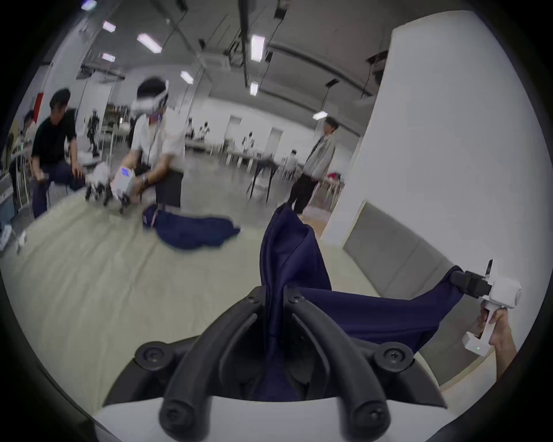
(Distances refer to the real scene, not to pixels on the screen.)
1. Measure the straight-line distance from the point at [214, 285] to the point at [139, 230]. No need to be exact. Write numbers in words.
forty-four centimetres
2. Looking at this photo, what's the depth of the point at [244, 188]? No need to be exact. Write numbers in words.
three hundred fifty-two centimetres
3. Distance of the point at [383, 133] from the lens? No need to be exact. Write numbers in words.
one hundred two centimetres
4. how far away is the point at [244, 188] from the point at [256, 188]
No need to be exact. Write numbers in words.
sixty-two centimetres
